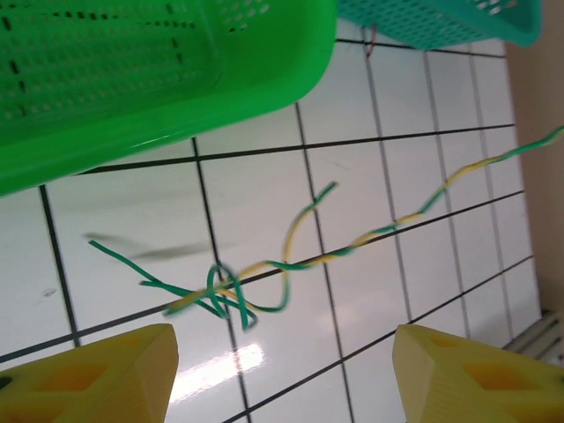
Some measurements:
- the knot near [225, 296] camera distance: 27 cm
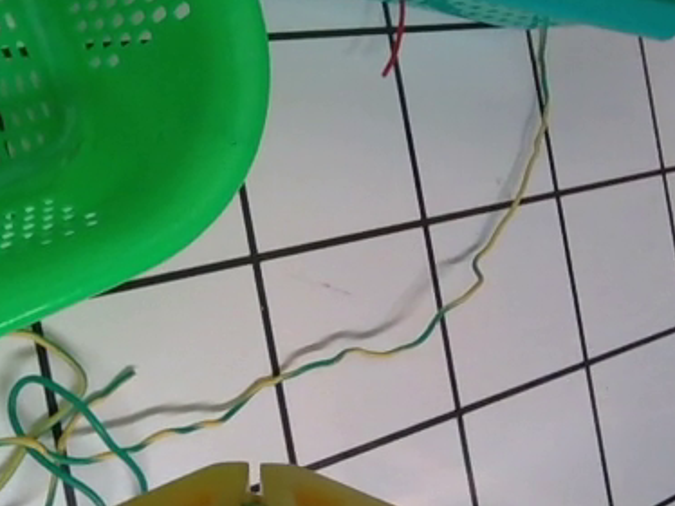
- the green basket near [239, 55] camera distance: 21 cm
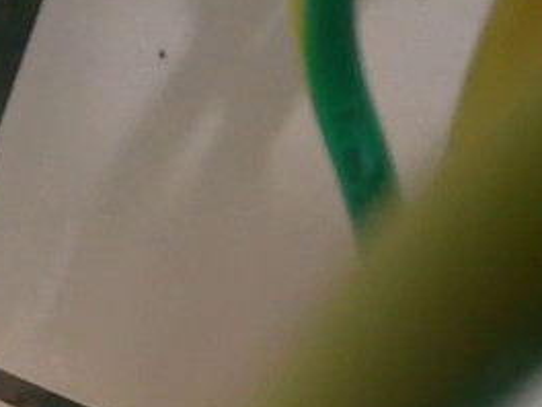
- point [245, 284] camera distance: 6 cm
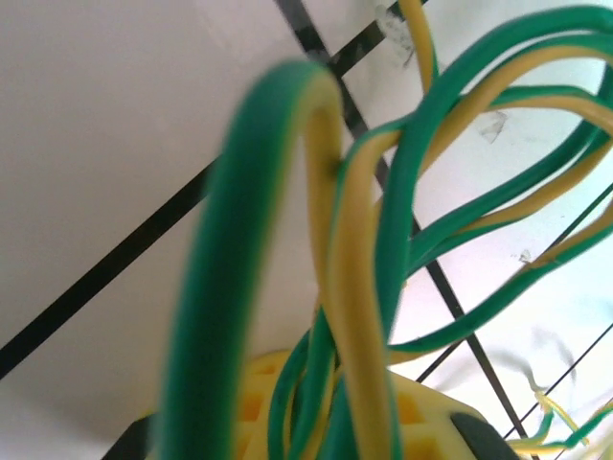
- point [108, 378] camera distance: 7 cm
